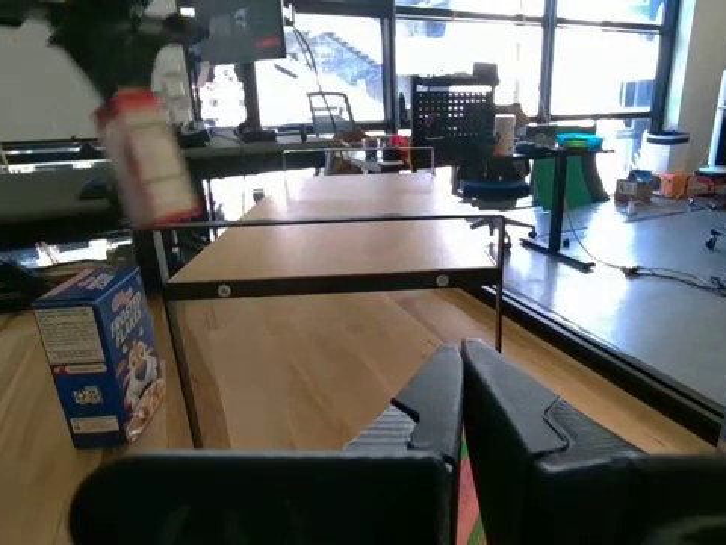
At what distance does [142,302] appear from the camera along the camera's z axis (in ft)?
1.381

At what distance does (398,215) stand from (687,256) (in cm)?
341.5

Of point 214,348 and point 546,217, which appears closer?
point 214,348

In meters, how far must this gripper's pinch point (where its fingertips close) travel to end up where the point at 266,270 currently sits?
0.217

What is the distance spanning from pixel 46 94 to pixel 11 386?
3.209 m

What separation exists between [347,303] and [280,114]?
320.8cm

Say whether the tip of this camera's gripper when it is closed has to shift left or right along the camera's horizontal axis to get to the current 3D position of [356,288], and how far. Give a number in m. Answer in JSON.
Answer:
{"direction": "left", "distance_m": 0.026}

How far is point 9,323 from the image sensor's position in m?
0.629

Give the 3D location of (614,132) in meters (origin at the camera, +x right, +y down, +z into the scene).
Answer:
(2.386, -1.328, 4.418)

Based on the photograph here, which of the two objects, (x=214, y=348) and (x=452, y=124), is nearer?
(x=214, y=348)

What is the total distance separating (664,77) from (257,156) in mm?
4615

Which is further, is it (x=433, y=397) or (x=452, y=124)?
(x=452, y=124)

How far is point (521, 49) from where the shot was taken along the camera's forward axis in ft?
12.980

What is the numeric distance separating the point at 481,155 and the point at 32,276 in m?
2.177

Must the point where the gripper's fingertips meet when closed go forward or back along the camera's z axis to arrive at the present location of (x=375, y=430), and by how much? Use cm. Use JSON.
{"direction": "back", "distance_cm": 4.2}

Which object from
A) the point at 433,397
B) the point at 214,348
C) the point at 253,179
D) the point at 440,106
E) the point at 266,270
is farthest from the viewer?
the point at 440,106

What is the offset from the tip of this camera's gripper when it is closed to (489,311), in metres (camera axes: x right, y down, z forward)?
(0.132, 0.028, 0.479)

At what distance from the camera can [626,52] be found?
4.175 meters

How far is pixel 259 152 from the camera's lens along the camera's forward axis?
1172mm

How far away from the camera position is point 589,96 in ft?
13.948

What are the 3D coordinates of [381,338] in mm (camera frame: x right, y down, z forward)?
(22, 71, 531)

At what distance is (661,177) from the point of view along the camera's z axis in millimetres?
4306

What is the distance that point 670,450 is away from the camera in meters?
0.331

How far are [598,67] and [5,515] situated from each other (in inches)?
193.31

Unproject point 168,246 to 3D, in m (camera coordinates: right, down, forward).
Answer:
(-0.268, -0.037, 0.718)

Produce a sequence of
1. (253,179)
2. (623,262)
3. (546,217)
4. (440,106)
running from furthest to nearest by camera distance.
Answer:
(546,217), (623,262), (440,106), (253,179)

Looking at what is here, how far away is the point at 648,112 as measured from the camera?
4414mm
